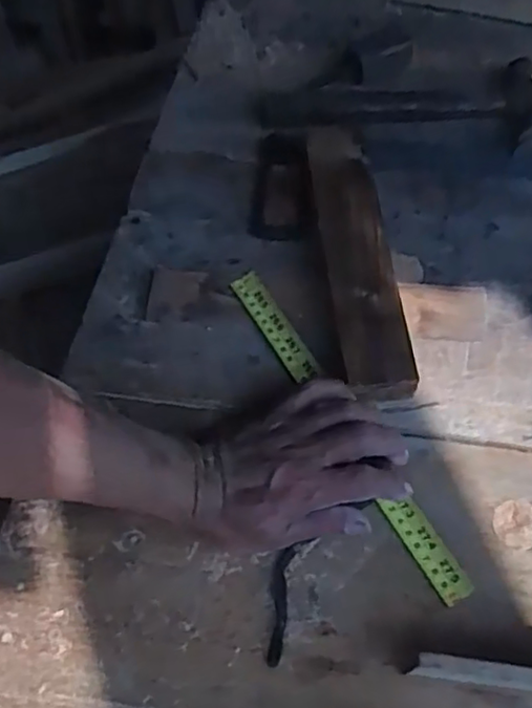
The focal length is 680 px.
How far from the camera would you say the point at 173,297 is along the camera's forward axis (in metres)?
0.56

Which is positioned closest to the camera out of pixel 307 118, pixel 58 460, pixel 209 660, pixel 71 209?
pixel 58 460

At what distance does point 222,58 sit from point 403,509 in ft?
1.69

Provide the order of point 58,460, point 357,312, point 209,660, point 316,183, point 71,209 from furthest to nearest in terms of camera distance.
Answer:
point 71,209, point 316,183, point 357,312, point 209,660, point 58,460

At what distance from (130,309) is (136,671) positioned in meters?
0.28

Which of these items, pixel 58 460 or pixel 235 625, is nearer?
pixel 58 460

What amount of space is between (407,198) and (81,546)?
0.40 metres

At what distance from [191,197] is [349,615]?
38.5cm

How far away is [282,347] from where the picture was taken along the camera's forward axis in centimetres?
52.9

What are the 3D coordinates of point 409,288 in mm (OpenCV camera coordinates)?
(117, -52, 548)

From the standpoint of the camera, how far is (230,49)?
73.0 centimetres

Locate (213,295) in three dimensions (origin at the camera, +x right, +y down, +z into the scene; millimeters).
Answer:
(-43, -48, 560)

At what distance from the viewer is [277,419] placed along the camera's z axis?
444mm

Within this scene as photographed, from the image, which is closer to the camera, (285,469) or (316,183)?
(285,469)

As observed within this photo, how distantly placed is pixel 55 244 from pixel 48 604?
2.760ft

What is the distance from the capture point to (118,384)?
0.53 m

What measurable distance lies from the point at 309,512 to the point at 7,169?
1.19 m

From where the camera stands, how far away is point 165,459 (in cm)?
40.7

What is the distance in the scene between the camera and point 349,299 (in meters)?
0.51

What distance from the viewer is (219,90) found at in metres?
0.71

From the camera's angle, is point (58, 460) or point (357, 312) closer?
point (58, 460)

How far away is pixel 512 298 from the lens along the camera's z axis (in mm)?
547

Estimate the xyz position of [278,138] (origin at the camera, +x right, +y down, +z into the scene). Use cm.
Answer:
(1.2, -20.3, 65.4)
